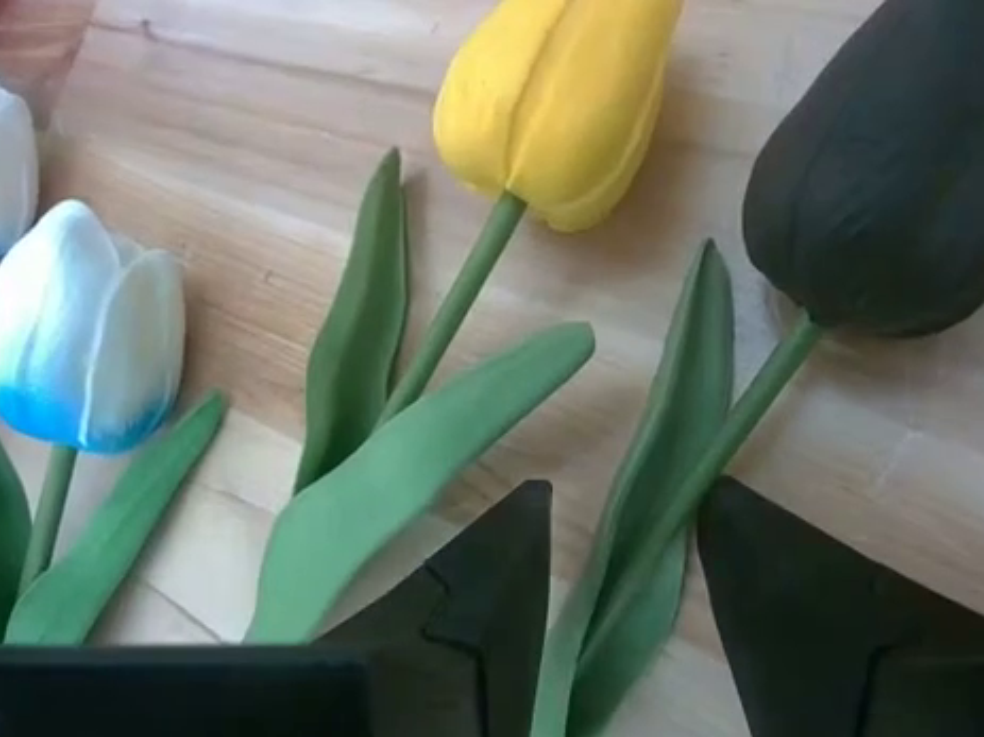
Sweeping the dark tulip @ [923, 170] away from the yellow tulip @ [551, 96] means moving it which way in the image, right or left?
(a) left (b) right
Answer: (b) right
Panning which way, left or right, would be a mistake if you want the dark tulip @ [923, 170] centred in the shot?
(a) left (b) right
Answer: (a) left
